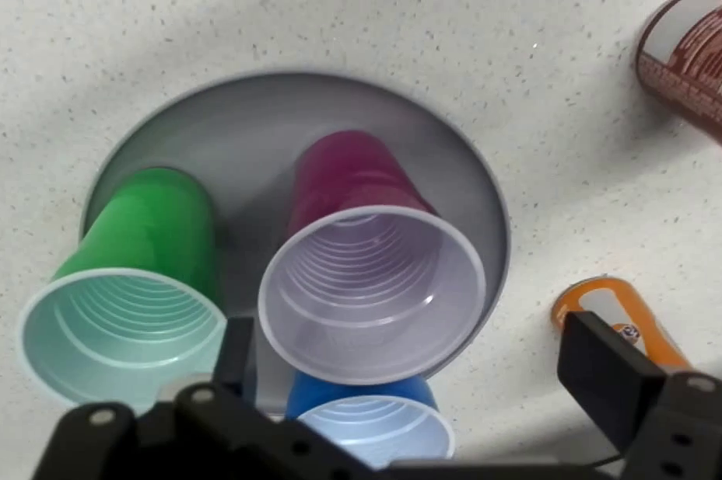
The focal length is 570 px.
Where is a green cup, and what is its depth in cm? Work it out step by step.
Location: (121, 323)
Edge pixels: (68, 401), (212, 219)
Size in the image = √((212 − 68)² + (401 − 219)²) = 232 px
Physical size ≈ 11.7 cm
Distance from the camera = focal length × physical size ÷ size in the image = 570 × 11.7 ÷ 232 = 28.7 cm
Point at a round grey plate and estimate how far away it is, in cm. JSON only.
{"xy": [232, 134], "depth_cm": 31.1}
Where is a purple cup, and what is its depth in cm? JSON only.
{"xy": [374, 282], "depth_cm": 30.1}
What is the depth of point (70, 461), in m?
0.093
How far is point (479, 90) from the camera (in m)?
0.302
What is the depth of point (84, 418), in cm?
10.5
